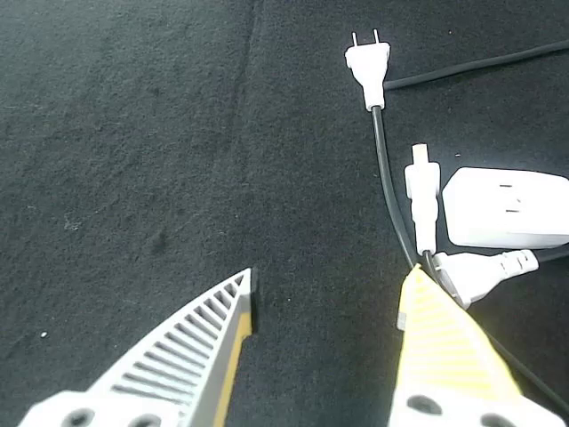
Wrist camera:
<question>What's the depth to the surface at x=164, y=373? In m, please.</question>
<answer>Estimated at 0.089 meters.</answer>
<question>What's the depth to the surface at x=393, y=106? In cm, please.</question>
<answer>Approximately 22.4 centimeters.</answer>
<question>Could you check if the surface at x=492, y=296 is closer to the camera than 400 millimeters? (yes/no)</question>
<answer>yes</answer>
